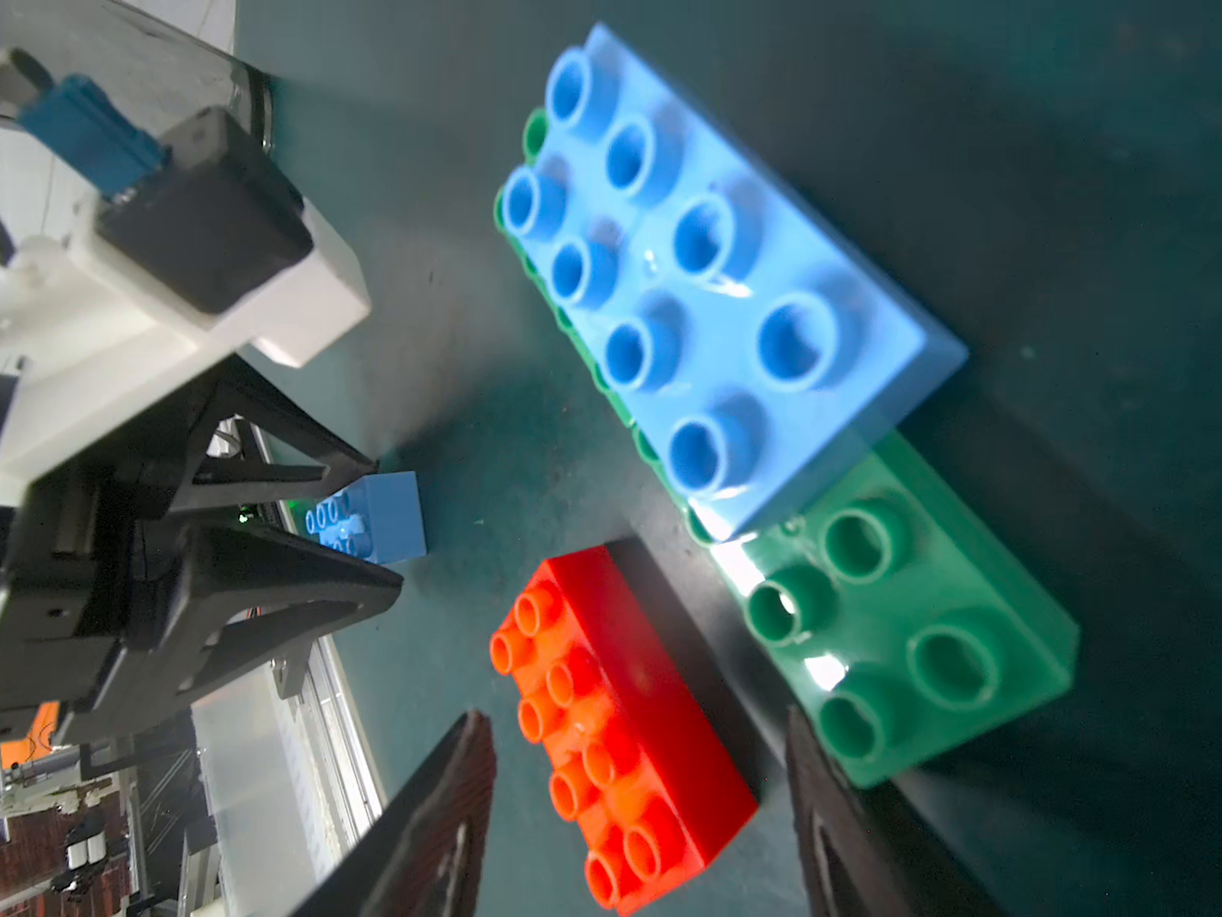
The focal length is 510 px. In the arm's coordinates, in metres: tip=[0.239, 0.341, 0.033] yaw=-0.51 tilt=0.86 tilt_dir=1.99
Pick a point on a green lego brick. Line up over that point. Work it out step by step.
Green lego brick: at (917, 638)
Going straight down, the gripper lands at: (677, 730)
Offset right in the image ≈ 0.044 m
Offset up in the image ≈ 0.030 m
Image right, in the arm's axes = (cos(yaw), sin(yaw)) = (cos(-0.51), sin(-0.51)) = (0.873, -0.488)
Image up, in the arm's axes = (-sin(yaw), cos(yaw)) = (0.488, 0.873)
Move = offset right × image right + offset up × image up = 0.044 × (0.873, -0.488) + 0.030 × (0.488, 0.873) = (0.053, 0.005) m
Goal = tip + move = (0.239, 0.341) + (0.053, 0.005) = (0.292, 0.346) m
Length of the move = √(0.053² + 0.005²) = 0.053 m
Already lined up (within 0.02 m)? 0.053 ≥ 0.02, so no
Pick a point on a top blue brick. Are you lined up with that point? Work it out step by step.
Top blue brick: at (770, 354)
Going straight down, the gripper lands at: (677, 730)
Offset right in the image ≈ 0.032 m
Offset up in the image ≈ 0.062 m
Image right, in the arm's axes = (cos(yaw), sin(yaw)) = (cos(-0.51), sin(-0.51)) = (0.873, -0.488)
Image up, in the arm's axes = (-sin(yaw), cos(yaw)) = (0.488, 0.873)
Move = offset right × image right + offset up × image up = 0.032 × (0.873, -0.488) + 0.062 × (0.488, 0.873) = (0.058, 0.039) m
Goal = tip + move = (0.239, 0.341) + (0.058, 0.039) = (0.297, 0.380) m
Length of the move = √(0.058² + 0.039²) = 0.070 m
Lined up (within 0.02 m)? 0.070 ≥ 0.02, so no
